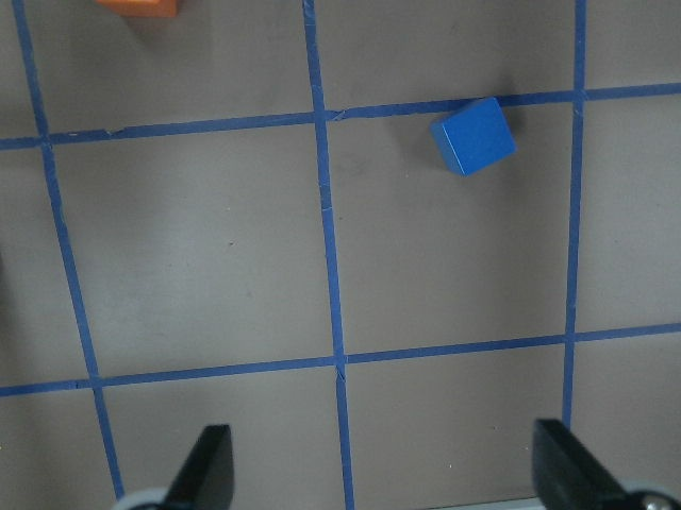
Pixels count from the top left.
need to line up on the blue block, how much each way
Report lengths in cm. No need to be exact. 9 cm right and 13 cm up.
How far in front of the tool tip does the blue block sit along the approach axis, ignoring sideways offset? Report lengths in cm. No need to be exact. ~26 cm.
